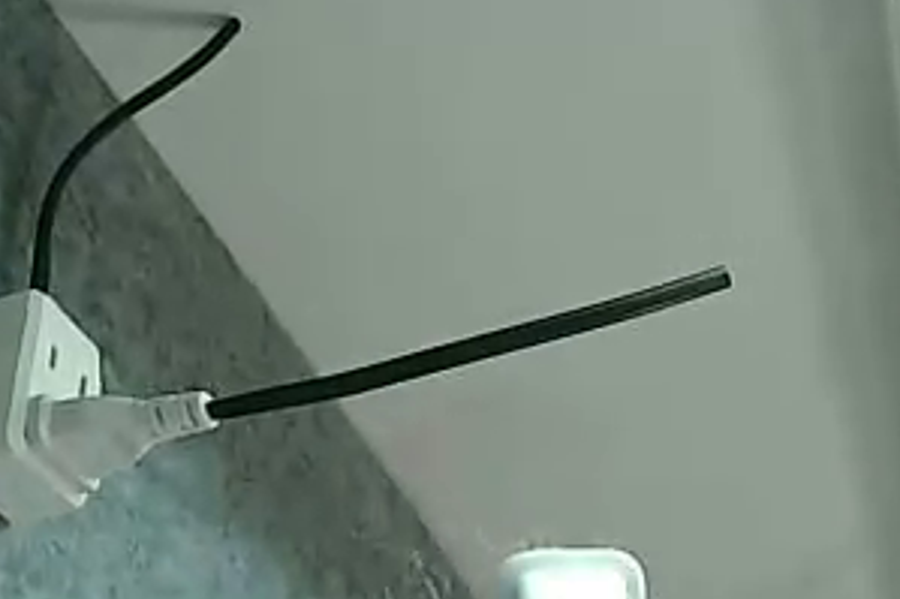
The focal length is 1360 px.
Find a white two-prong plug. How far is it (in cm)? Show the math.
Pixel: (34, 434)
Opposite edges: (2, 517), (98, 364)
Span in pixels = √((98 − 2)² + (517 − 364)²) = 181 px
True span ≈ 4.4 cm
Distance = focal length × true span ÷ span in pixels = 1360 × 4.4 ÷ 181 = 33.1 cm
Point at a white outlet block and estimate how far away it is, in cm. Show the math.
Pixel: (22, 356)
Opposite edges: (9, 518), (35, 291)
Span in pixels = √((35 − 9)² + (518 − 291)²) = 228 px
True span ≈ 5.4 cm
Distance = focal length × true span ÷ span in pixels = 1360 × 5.4 ÷ 228 = 32.2 cm
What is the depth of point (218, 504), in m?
0.44
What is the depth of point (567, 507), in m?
0.64
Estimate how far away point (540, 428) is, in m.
0.59
